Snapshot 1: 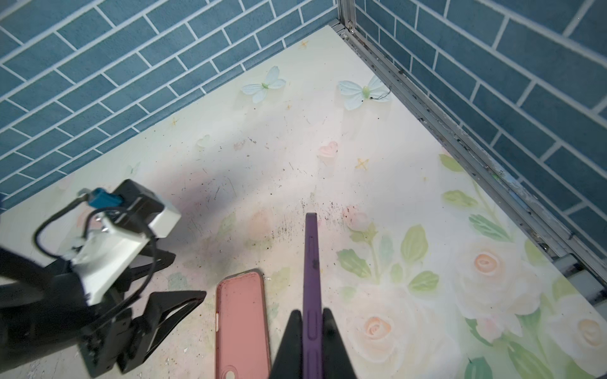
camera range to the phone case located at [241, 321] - 31 cm
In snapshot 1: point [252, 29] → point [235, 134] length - 27 cm
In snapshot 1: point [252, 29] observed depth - 53 cm
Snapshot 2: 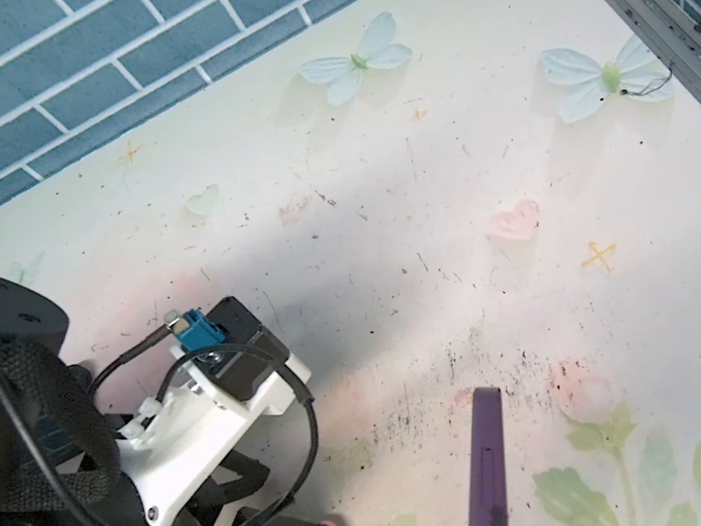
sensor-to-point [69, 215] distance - 63 cm
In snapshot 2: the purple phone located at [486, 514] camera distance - 9 cm
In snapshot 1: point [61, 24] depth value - 41 cm
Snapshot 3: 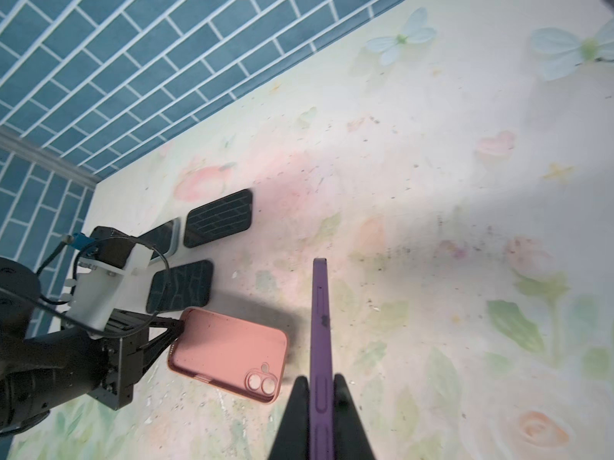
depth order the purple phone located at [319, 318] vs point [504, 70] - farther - Point [504, 70]
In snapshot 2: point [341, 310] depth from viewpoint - 41 cm
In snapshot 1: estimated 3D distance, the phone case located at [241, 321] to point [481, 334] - 30 cm
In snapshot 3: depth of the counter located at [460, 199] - 29 cm
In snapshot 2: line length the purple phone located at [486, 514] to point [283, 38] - 63 cm
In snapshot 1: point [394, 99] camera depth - 40 cm
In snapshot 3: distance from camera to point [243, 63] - 59 cm
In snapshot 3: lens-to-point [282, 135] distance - 48 cm
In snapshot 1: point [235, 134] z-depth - 47 cm
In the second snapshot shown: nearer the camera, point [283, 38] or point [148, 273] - Point [148, 273]
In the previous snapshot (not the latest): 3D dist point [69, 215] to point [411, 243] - 38 cm
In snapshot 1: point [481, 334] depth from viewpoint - 24 cm
